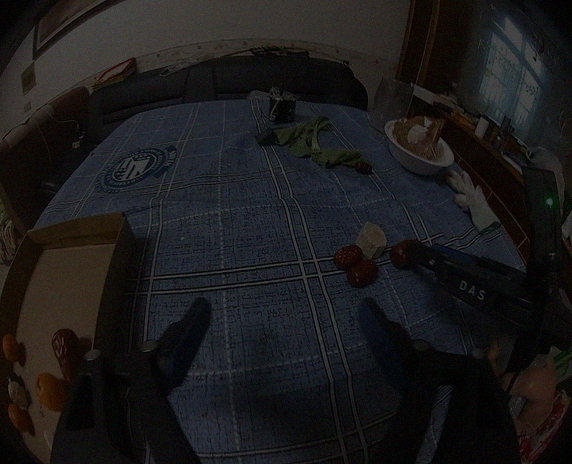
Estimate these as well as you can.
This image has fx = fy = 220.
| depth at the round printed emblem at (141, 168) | 283 mm |
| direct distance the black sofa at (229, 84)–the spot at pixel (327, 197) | 1101 mm |
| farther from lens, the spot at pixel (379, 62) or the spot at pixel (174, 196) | The spot at pixel (379, 62) |
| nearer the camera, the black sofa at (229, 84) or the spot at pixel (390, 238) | The spot at pixel (390, 238) |
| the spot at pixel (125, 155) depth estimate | 311 mm |
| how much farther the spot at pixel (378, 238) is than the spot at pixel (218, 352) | 62 mm |
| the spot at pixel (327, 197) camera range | 262 mm |
